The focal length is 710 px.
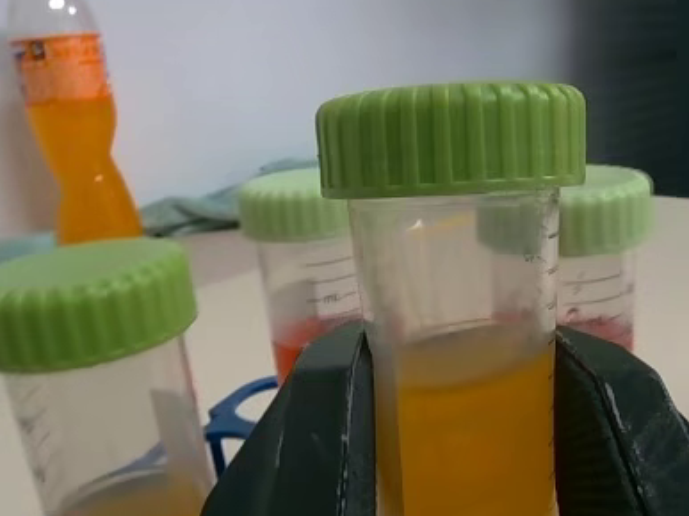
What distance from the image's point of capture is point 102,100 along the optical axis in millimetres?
542

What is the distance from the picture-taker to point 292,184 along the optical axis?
171 mm

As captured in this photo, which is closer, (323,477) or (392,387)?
(323,477)

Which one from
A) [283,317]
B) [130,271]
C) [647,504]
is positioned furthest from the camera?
[283,317]

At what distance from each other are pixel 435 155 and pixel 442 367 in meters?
0.03

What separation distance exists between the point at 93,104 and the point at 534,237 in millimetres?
510

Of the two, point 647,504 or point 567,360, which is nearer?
point 647,504

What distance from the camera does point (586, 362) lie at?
0.08 m

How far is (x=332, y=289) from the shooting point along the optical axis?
17.5cm

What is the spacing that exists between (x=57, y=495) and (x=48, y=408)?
1.8cm

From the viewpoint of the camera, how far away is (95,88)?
1.756 feet

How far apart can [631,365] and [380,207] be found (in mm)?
34

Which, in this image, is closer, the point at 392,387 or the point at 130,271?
the point at 392,387

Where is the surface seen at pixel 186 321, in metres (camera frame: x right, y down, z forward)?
(-0.026, 0.011, 0.117)

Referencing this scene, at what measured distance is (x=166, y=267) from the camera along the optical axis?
0.380 ft

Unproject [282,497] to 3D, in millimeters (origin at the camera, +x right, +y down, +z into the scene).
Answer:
(-6, 22, 63)

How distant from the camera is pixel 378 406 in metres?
0.09

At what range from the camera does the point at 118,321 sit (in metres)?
0.11

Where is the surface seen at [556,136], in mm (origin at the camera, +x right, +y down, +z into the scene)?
(24, -14, 79)

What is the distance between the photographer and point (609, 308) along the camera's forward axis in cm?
14.4

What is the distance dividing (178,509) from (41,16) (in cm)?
49.0

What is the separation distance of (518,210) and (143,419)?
0.228ft

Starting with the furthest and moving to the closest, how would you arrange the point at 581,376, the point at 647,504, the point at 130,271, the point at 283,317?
the point at 283,317 → the point at 130,271 → the point at 581,376 → the point at 647,504
